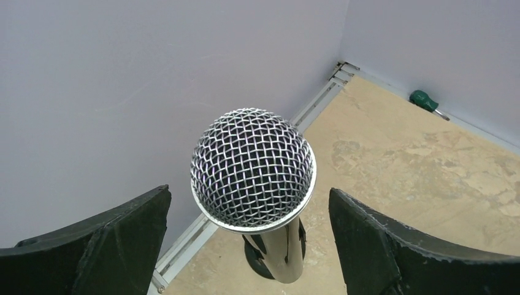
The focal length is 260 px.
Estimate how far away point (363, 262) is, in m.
0.099
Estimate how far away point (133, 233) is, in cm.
10.3
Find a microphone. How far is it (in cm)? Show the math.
Location: (253, 161)
Opposite edges: (191, 184), (308, 201)
Size in pixels = √((308 - 191)² + (201 - 184)²) = 118 px
Actual size ≈ 4.4 cm
Distance = focal length × actual size / size in pixels = 260 × 4.4 / 118 = 9.7 cm
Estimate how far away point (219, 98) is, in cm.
41.1
